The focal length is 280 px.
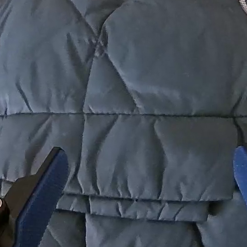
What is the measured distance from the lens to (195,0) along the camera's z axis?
174mm

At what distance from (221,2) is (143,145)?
0.12 meters

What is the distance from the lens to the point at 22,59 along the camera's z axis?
0.18 m

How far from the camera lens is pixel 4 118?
174 millimetres

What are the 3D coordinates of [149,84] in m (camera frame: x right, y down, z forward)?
(0.015, -0.023, 0.159)

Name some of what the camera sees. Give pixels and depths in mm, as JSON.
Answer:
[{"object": "jacket", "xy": [154, 29], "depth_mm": 166}]

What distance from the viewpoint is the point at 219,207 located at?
0.449 ft

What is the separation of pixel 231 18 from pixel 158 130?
93mm

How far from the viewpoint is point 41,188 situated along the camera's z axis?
89 millimetres

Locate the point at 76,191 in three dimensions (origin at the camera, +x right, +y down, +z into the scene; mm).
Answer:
(-27, 39, 150)

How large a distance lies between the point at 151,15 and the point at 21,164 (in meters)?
0.13

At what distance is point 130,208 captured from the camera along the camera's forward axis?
0.15m

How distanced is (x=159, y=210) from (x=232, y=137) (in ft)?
0.18

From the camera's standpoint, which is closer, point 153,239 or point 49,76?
point 153,239

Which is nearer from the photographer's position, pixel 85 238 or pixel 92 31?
pixel 85 238

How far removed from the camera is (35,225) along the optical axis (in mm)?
81

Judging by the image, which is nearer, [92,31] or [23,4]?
[92,31]

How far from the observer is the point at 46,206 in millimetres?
91
